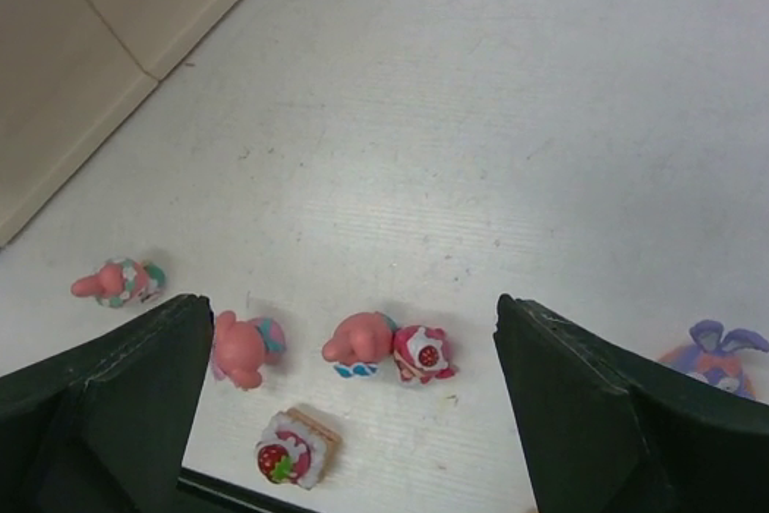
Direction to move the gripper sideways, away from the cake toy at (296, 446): right.
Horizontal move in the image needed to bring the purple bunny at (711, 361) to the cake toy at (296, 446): left.
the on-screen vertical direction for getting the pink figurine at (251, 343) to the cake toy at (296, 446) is down
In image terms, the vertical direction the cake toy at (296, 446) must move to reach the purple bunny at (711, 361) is up.
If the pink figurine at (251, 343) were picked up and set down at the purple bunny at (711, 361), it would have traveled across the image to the right.
